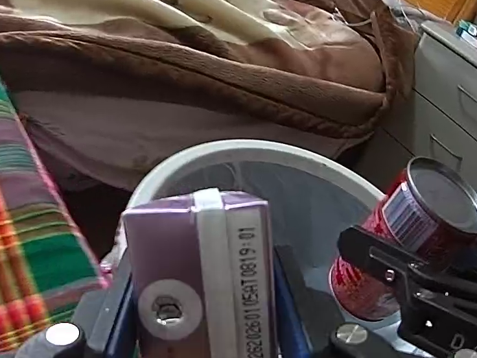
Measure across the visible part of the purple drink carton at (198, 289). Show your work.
Physical size ≈ 3.4 cm
Endpoints: (136, 298), (273, 280)
Size in pixels = sqrt((273 - 136)^2 + (298 - 280)^2) = 138 px
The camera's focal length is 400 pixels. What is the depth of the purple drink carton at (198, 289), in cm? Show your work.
Depth = focal length * physical size / size in pixels = 400 * 3.4 / 138 = 9.9 cm
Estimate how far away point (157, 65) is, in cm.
51.2
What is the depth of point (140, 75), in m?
0.503
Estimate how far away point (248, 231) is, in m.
0.094
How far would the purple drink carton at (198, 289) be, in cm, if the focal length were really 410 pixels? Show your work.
Depth = focal length * physical size / size in pixels = 410 * 3.4 / 138 = 10.1 cm
